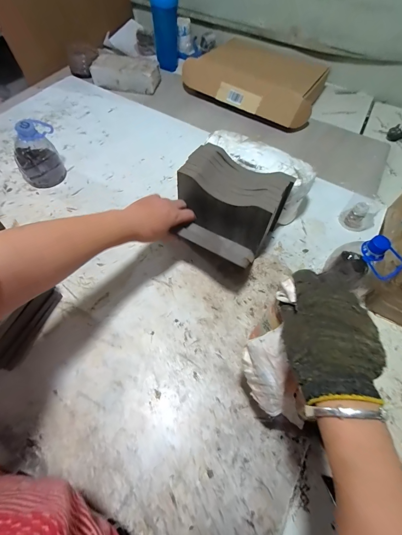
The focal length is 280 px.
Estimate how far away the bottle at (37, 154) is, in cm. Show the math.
Opposite edges: (26, 119), (47, 188)
Physical size ≈ 17.0 cm
Apparent size = √((47 − 26)² + (188 − 119)²) = 72 px
Distance = focal length × physical size / apparent size = 280 × 17.0 / 72 = 66.1 cm
